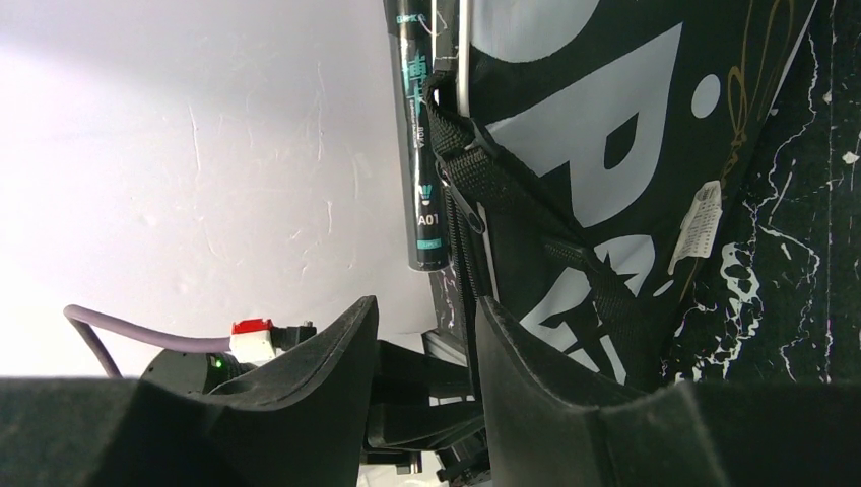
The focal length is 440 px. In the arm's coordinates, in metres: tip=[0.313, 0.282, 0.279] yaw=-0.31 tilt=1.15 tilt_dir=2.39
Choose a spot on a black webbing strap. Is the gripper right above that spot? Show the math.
Black webbing strap: pixel (494, 180)
Going straight down, the gripper lands at: (831, 194)
Offset right in the image ~ 0.000 m
Offset up in the image ~ 0.041 m
Image right, in the arm's axes = (cos(yaw), sin(yaw)) = (cos(-0.31), sin(-0.31)) = (0.952, -0.305)
Image up, in the arm's axes = (-sin(yaw), cos(yaw)) = (0.305, 0.952)
Move = offset right * image right + offset up * image up = 0.000 * (0.952, -0.305) + 0.041 * (0.305, 0.952) = (0.013, 0.039) m
Target = tip + move = (0.313, 0.282) + (0.013, 0.039) = (0.326, 0.321) m
Length of the move = sqrt(0.013**2 + 0.039**2) = 0.041 m
Lined up (within 0.02 m)? 0.041 >= 0.02, so no
